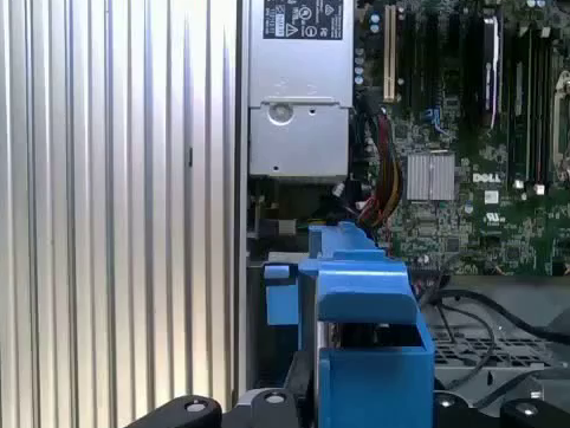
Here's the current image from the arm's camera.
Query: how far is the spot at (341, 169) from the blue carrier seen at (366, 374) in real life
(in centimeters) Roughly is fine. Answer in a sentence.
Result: The spot at (341, 169) lies at a distance from the blue carrier seen at (366, 374) of about 21 centimeters.
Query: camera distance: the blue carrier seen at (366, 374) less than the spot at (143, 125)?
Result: yes
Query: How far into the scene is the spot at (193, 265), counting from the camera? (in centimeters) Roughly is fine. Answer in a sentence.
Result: Seen from the camera, the spot at (193, 265) lies at a depth of 46 centimeters.
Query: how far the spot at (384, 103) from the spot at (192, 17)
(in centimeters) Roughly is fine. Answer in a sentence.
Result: Measured in 3D, the distance from the spot at (384, 103) to the spot at (192, 17) is 20 centimeters.
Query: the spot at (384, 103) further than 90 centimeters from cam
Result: no
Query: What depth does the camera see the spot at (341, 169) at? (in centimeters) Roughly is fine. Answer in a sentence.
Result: The camera is separated from the spot at (341, 169) by 30 centimeters.
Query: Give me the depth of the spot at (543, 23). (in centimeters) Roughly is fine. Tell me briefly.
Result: The depth at the spot at (543, 23) is 42 centimeters.
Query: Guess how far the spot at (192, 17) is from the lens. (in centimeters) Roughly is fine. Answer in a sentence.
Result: The spot at (192, 17) lies at roughly 46 centimeters from the camera.
